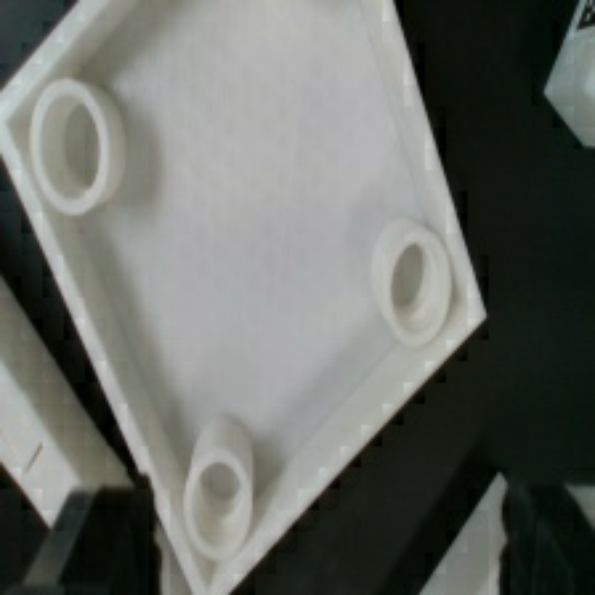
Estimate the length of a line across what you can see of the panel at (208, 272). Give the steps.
True size ≈ 17.2 cm
Edges: (77, 330), (442, 172)
Size in the image = √((442 - 77)² + (330 - 172)²) = 398 px
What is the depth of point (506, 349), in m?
0.239
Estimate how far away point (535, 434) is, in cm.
24.7
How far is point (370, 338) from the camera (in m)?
0.229
